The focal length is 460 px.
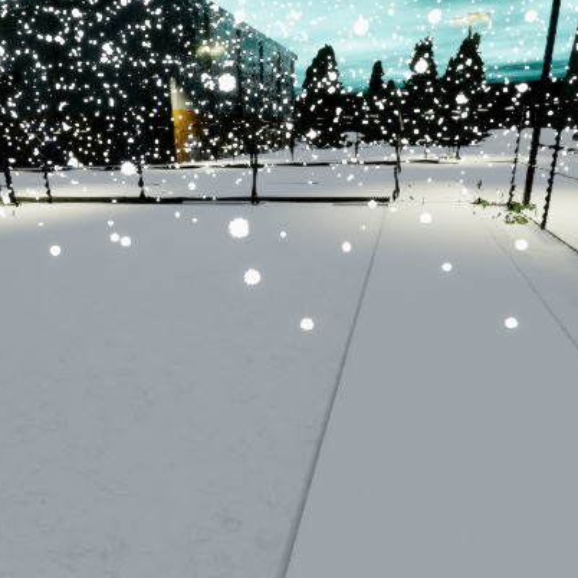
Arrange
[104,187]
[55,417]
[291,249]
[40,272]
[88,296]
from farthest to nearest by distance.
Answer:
[104,187], [291,249], [40,272], [88,296], [55,417]

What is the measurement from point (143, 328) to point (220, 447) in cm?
308

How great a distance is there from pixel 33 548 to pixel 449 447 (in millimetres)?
3199

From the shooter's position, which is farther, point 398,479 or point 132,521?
point 398,479

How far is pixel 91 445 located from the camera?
158 inches

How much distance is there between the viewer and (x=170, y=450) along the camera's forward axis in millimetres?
3986

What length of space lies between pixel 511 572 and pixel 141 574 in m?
2.22

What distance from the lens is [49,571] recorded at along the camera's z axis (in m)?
2.83

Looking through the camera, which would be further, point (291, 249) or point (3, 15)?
point (3, 15)

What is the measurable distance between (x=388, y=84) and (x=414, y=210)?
7069 cm

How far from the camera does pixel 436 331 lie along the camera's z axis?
6.09m

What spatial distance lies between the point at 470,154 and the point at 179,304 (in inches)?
1697

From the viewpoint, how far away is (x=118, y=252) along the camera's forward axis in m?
11.0

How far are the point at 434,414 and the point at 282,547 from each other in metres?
1.92

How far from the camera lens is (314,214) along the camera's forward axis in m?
15.5

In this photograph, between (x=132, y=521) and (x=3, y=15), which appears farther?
(x=3, y=15)

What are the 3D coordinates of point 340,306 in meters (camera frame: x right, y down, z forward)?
(0.77, 0.28, 7.36)

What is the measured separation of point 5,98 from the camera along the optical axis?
1812 inches

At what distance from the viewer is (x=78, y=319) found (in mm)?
6882

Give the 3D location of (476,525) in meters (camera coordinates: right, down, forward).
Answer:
(1.20, 1.54, 3.12)

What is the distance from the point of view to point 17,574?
110 inches

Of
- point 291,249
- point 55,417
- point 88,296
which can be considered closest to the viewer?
point 55,417

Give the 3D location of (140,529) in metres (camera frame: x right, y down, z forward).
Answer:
(-1.07, 1.71, 3.18)
